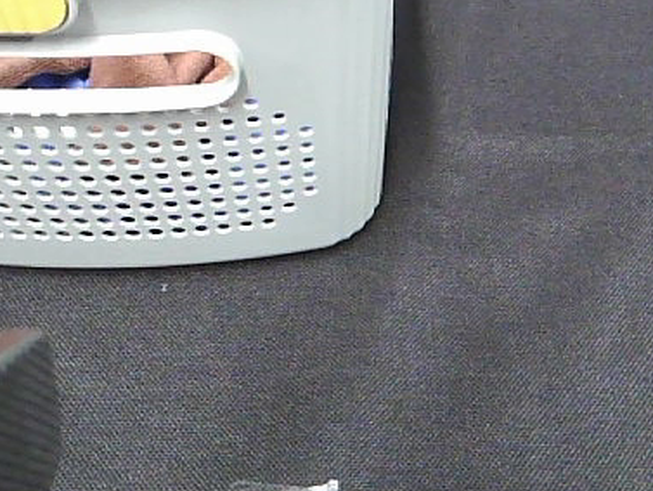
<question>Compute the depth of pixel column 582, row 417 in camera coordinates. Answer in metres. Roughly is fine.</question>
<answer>0.38m</answer>
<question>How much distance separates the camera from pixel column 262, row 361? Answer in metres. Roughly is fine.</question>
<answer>0.40m</answer>
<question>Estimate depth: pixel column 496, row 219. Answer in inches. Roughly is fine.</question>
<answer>17in</answer>
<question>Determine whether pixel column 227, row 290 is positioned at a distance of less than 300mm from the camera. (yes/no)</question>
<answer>no</answer>
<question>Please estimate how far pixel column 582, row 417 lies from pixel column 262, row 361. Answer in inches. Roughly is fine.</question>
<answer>6in</answer>
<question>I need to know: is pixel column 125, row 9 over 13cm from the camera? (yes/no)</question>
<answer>yes</answer>
